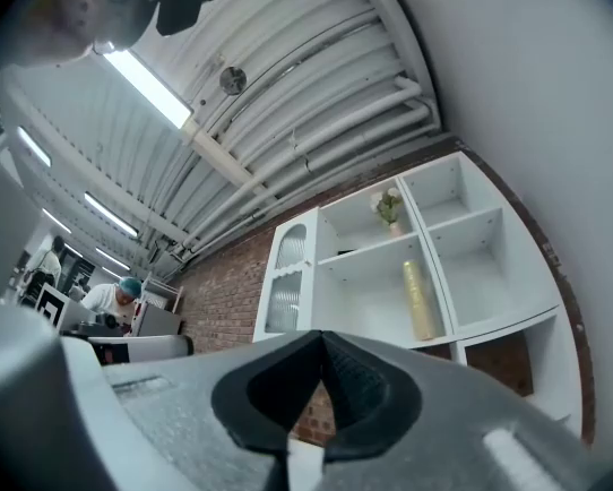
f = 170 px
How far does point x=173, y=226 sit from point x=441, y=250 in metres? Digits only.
4.18
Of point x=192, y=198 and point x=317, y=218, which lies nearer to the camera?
point x=317, y=218
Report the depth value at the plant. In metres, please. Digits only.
0.70
